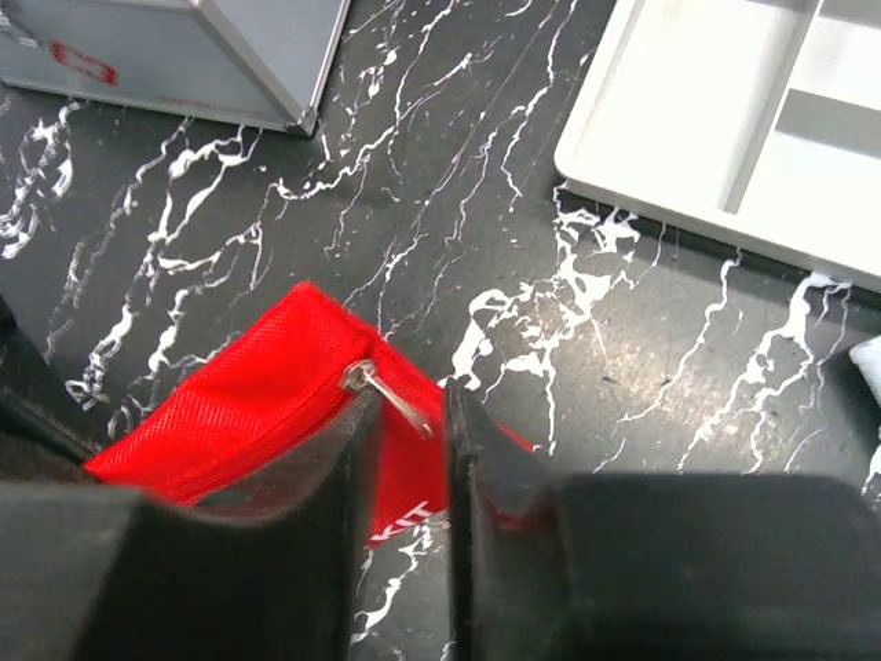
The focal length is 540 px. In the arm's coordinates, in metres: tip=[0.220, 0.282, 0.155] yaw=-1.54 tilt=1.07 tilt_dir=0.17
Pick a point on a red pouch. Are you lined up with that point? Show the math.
Red pouch: pixel (270, 391)
Going straight down, the gripper lands at: (484, 412)
Offset right in the image ≈ -0.036 m
Offset up in the image ≈ 0.001 m
Image right, in the arm's axes = (cos(yaw), sin(yaw)) = (cos(-1.54), sin(-1.54)) = (0.031, -1.000)
Image up, in the arm's axes = (-sin(yaw), cos(yaw)) = (1.000, 0.031)
Move = offset right × image right + offset up × image up = -0.036 × (0.031, -1.000) + 0.001 × (1.000, 0.031) = (0.000, 0.036) m
Goal = tip + move = (0.220, 0.282) + (0.000, 0.036) = (0.220, 0.318) m
Distance to move = √(0.000² + 0.036²) = 0.036 m
Lined up (within 0.02 m)? 0.036 ≥ 0.02, so no
